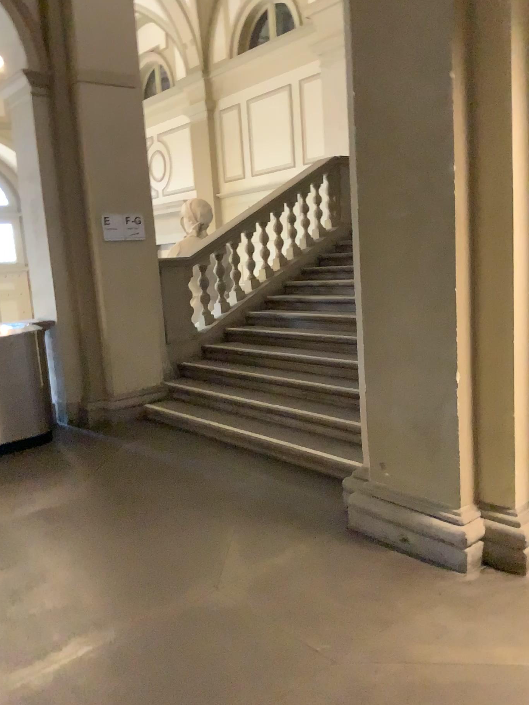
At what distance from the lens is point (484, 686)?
81.0 inches

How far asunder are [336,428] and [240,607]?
2104 mm

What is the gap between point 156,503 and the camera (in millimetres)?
3845

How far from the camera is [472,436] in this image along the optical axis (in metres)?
2.82

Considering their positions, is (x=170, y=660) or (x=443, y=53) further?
(x=443, y=53)

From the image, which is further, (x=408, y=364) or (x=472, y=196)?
(x=408, y=364)

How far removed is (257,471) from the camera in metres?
4.28

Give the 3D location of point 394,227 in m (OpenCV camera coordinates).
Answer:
(0.61, -0.58, 2.91)

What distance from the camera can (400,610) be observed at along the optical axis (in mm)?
2503

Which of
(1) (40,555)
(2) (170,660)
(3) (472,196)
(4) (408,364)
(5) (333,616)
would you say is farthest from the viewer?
(1) (40,555)

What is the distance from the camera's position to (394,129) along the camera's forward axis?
2826 millimetres

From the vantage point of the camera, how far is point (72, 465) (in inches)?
184

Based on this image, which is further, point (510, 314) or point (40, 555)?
point (40, 555)

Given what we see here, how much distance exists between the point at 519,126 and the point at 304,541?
85.9 inches

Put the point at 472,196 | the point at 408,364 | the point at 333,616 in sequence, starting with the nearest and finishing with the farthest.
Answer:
the point at 333,616, the point at 472,196, the point at 408,364

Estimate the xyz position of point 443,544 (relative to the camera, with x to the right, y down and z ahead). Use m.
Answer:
(0.82, 0.88, 2.85)

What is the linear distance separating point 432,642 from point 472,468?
0.83 m

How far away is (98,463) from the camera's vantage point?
470 centimetres

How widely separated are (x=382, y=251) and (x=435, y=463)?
3.42 feet

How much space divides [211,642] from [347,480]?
1268 millimetres

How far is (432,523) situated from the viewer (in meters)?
2.91

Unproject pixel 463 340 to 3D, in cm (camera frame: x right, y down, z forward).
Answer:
(88, -5, 273)

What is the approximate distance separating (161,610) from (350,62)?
263 centimetres
